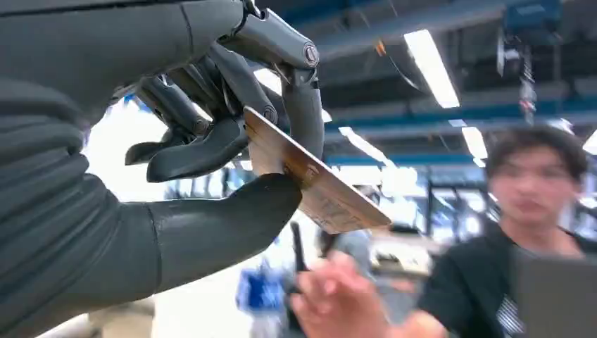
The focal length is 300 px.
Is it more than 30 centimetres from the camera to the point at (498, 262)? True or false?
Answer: true
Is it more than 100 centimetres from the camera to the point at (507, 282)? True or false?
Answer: false
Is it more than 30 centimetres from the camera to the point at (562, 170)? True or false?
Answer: true
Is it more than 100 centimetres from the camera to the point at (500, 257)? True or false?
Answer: false
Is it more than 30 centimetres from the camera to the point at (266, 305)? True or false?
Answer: true
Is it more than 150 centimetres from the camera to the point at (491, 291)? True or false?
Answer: false
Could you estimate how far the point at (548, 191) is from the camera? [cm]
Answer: 67
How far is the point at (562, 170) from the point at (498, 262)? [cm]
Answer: 25
